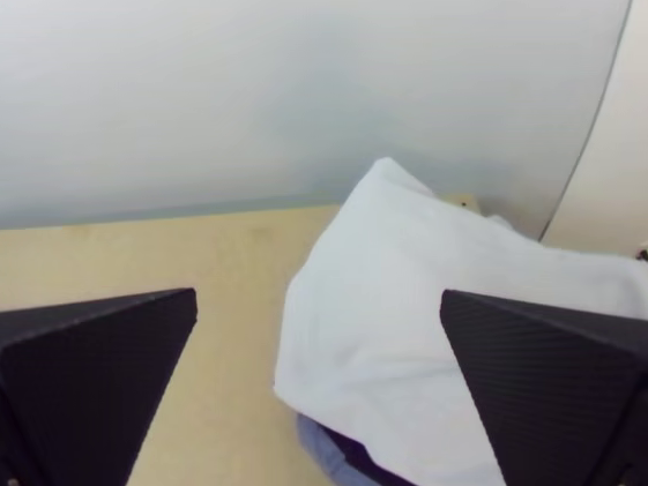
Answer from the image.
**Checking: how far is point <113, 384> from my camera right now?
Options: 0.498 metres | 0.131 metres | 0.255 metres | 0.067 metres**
0.067 metres

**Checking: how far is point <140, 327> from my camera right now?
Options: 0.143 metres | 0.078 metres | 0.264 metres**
0.078 metres

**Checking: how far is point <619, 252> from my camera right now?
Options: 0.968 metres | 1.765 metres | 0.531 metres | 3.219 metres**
0.968 metres

